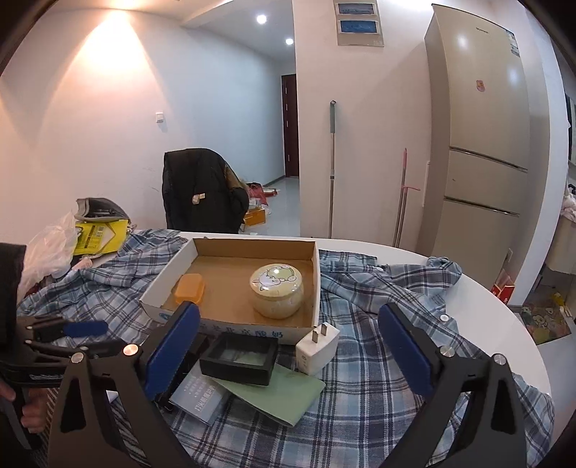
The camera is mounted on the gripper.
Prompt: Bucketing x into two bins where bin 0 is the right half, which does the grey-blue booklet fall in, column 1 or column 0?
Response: Column 1

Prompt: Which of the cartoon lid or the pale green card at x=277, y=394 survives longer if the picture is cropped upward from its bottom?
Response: The cartoon lid

